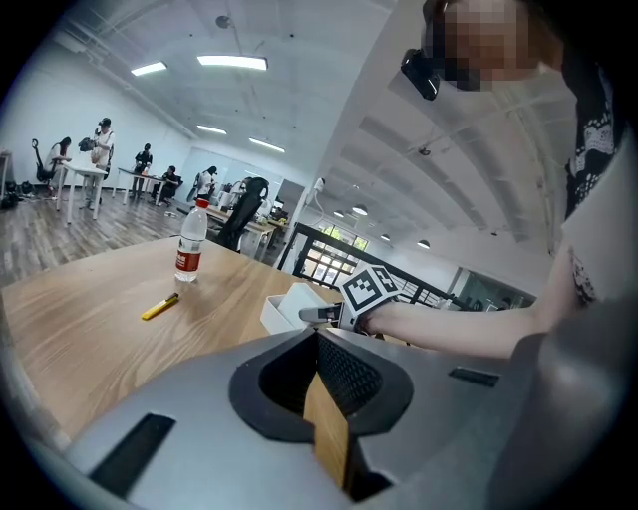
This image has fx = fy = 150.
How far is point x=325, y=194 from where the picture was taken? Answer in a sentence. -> The z-distance from the camera to point x=325, y=194 is 6.1 metres.
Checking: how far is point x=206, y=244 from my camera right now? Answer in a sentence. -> The estimated depth of point x=206, y=244 from the camera is 0.6 metres.
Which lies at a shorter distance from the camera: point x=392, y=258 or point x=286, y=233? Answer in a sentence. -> Of point x=392, y=258 and point x=286, y=233, the shallower in depth is point x=286, y=233.
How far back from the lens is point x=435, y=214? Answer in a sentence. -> Point x=435, y=214 has a depth from the camera of 4.3 metres.
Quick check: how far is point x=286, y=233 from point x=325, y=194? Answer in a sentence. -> The distance from point x=286, y=233 to point x=325, y=194 is 2.8 metres.
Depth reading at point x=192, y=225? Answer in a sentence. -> Point x=192, y=225 has a depth from the camera of 0.3 metres.
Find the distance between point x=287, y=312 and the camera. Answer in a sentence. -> The range from the camera to point x=287, y=312 is 0.3 metres.
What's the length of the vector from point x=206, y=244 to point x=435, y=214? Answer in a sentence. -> A straight line from point x=206, y=244 to point x=435, y=214 would be 6.1 metres long.
